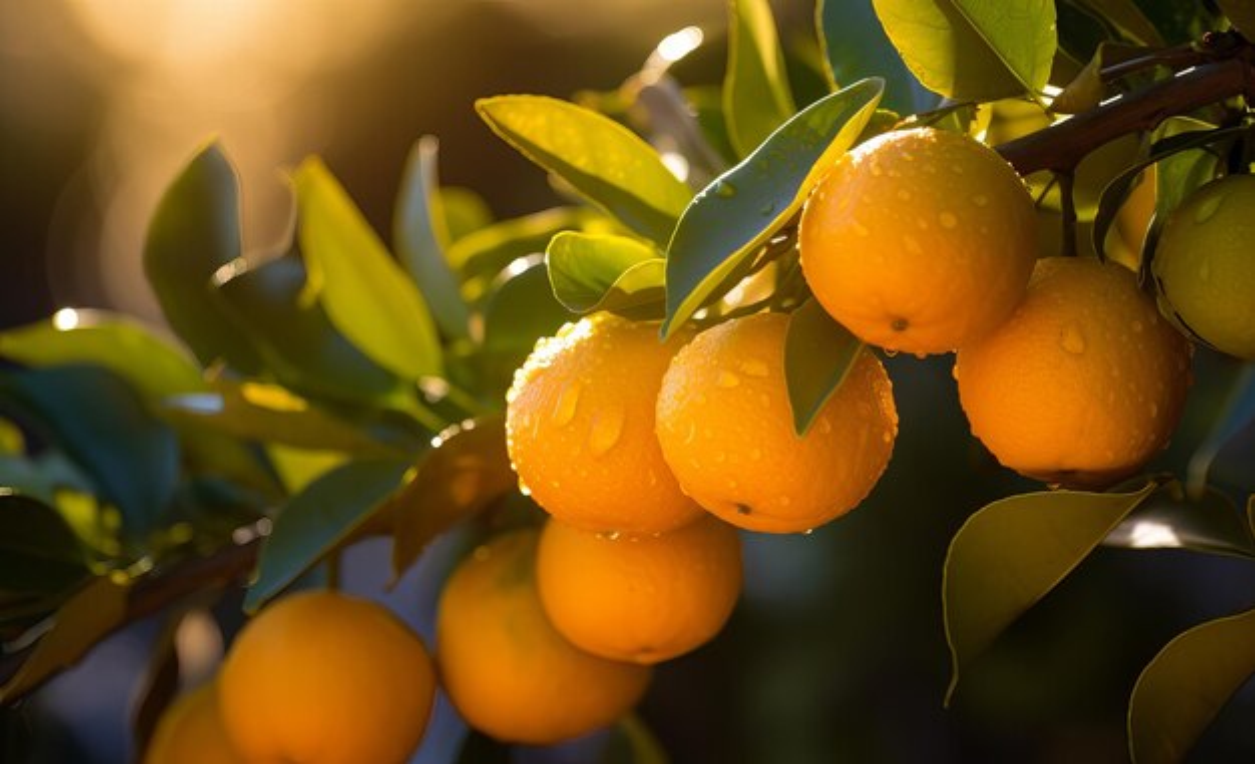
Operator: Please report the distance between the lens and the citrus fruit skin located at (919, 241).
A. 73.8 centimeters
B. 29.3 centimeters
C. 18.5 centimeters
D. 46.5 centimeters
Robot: D
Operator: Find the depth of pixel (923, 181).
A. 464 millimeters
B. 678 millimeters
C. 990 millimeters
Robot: A
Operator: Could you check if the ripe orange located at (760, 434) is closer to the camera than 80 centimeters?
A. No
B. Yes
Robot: B
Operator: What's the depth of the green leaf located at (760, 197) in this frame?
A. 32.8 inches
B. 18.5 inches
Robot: B
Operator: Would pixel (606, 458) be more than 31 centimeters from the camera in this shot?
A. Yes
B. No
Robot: A
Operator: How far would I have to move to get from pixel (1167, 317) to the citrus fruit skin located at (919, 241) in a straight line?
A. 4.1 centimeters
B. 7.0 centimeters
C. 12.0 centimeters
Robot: B
